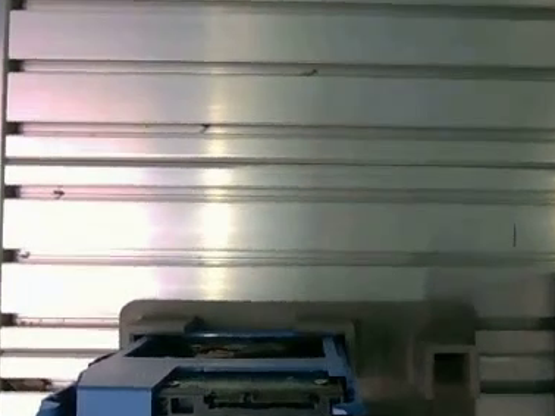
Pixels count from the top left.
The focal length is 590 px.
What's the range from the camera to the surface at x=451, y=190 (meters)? Around 0.364 metres
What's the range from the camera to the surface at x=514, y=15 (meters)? Around 0.368 metres
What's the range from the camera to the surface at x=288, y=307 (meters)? Around 0.361 metres
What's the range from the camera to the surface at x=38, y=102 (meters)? Around 0.379 metres
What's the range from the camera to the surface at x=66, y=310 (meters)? Around 0.371 metres
